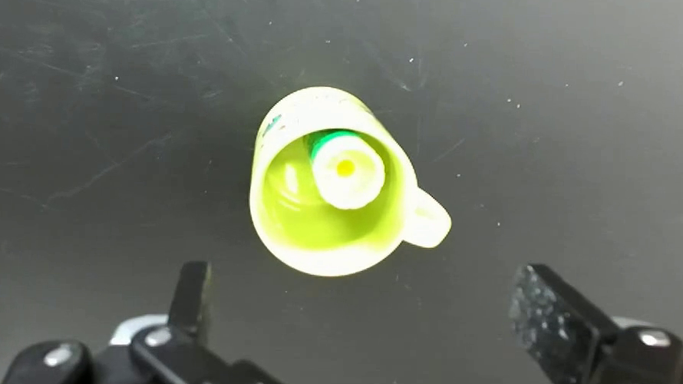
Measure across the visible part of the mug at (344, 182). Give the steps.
Physical size ≈ 8.5 cm
Endpoints: (262, 241), (398, 144)
Apparent size = √((398 − 262)² + (241 − 144)²) = 167 px
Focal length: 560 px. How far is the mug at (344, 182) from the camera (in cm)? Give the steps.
Distance = focal length × physical size / apparent size = 560 × 8.5 / 167 = 28.5 cm
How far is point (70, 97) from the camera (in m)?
0.366
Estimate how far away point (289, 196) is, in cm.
32.7
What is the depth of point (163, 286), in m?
0.423
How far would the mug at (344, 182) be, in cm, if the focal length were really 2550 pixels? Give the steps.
Distance = focal length × physical size / apparent size = 2550 × 8.5 / 167 = 129.8 cm
